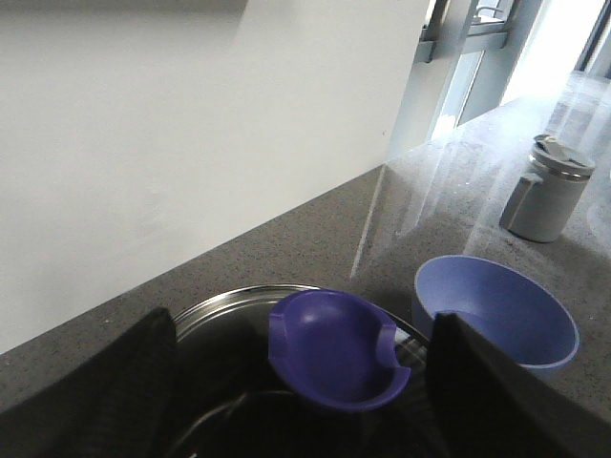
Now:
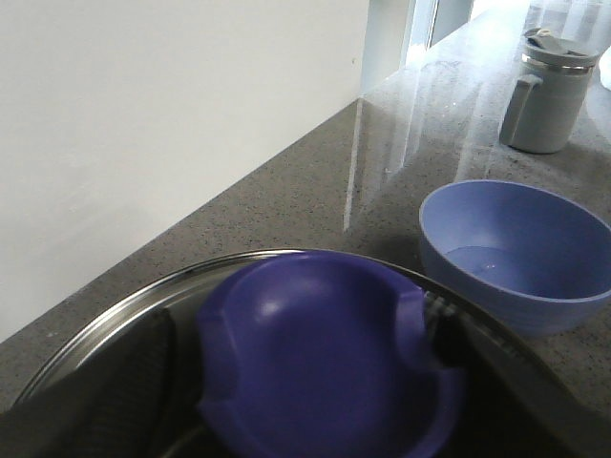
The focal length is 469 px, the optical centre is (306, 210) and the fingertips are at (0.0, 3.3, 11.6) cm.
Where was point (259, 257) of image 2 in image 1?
[297, 288]
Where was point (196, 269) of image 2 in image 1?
[253, 289]
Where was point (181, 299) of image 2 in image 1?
[244, 306]
